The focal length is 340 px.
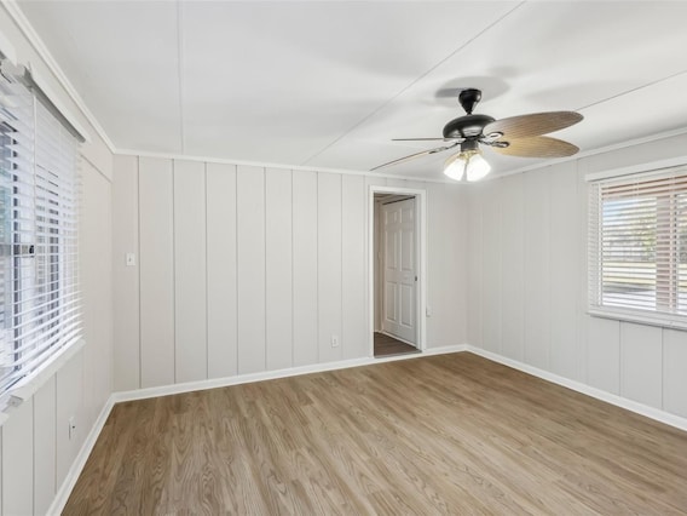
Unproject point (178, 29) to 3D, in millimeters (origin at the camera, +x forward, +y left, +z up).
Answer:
(1449, 720, 992)

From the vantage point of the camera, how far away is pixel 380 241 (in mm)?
5653

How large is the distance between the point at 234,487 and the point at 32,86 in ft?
7.43

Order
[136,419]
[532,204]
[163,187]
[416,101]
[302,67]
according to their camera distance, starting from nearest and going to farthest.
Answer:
[302,67] → [416,101] → [136,419] → [163,187] → [532,204]

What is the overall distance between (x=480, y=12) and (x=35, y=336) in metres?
2.49

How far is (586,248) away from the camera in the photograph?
3.40 meters

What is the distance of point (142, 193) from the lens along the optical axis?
10.4ft

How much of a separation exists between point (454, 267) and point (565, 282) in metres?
1.39

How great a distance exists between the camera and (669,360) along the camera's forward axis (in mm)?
2855

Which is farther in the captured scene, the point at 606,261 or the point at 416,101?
the point at 606,261

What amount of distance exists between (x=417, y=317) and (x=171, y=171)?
11.3ft

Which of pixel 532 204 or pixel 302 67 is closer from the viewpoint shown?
pixel 302 67

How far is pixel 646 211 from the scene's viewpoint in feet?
9.83

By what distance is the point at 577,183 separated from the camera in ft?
11.4

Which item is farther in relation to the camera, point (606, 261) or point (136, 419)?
point (606, 261)

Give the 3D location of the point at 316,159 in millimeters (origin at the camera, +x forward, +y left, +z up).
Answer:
(3538, 289, 1028)

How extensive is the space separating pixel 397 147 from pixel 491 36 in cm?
164

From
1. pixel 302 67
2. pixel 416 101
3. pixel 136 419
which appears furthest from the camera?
pixel 136 419

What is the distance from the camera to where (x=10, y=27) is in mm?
1272

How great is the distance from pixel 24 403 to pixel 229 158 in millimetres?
2625

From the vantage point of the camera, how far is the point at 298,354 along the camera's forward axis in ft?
12.6

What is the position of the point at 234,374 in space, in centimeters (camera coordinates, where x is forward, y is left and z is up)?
(353, 116, -123)

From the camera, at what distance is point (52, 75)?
1.68 metres
